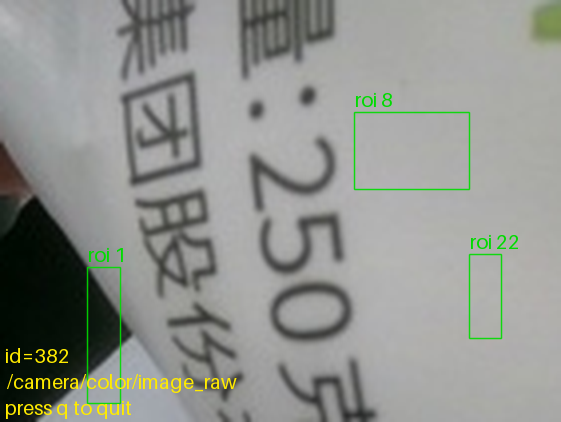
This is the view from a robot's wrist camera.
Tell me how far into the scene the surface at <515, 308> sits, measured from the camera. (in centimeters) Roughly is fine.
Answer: 5
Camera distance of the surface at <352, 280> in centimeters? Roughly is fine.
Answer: 6
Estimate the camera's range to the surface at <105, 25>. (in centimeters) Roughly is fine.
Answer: 7
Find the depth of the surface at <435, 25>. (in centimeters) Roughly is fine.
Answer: 5
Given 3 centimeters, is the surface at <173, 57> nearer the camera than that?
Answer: No
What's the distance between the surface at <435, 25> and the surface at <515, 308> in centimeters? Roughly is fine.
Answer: 2
